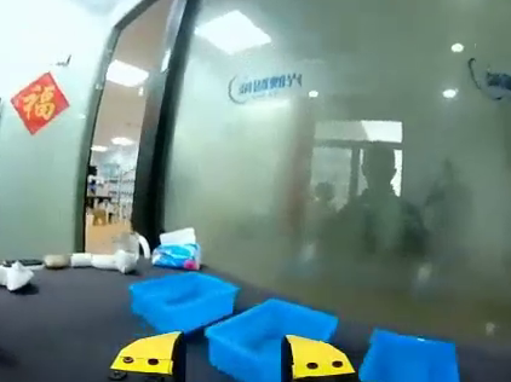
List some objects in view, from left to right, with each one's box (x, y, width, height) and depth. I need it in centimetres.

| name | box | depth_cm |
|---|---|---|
| blue plastic tray | [130, 272, 109, 60] | 47.2 |
| tissue pack | [151, 228, 50, 43] | 68.8 |

